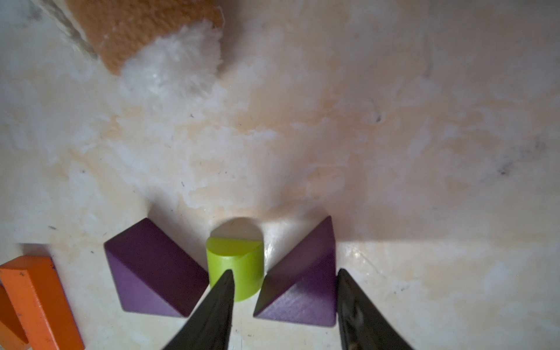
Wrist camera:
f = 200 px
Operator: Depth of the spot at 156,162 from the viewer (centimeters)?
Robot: ~12.1 centimeters
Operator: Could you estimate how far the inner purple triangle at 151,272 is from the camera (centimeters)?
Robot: ~11.1 centimeters
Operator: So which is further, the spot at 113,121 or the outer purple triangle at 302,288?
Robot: The spot at 113,121
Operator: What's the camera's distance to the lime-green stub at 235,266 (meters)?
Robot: ~0.109 meters
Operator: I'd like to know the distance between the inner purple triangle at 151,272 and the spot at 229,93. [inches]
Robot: ~4.1 inches
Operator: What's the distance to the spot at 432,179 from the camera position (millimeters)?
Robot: ~102 millimeters
